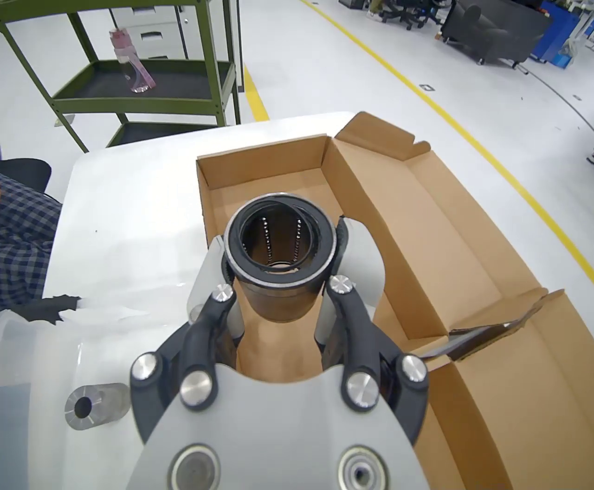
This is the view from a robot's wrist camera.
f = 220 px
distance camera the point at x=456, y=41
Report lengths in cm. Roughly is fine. About 238 cm from the camera.
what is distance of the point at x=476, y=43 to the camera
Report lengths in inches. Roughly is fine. Close to 85 in.
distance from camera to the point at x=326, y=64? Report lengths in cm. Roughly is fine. 186 cm, roughly.
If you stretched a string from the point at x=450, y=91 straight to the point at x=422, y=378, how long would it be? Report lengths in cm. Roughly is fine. Roughly 252 cm.
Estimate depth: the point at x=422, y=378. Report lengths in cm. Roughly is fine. About 7 cm.
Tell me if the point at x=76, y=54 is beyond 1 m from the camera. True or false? True
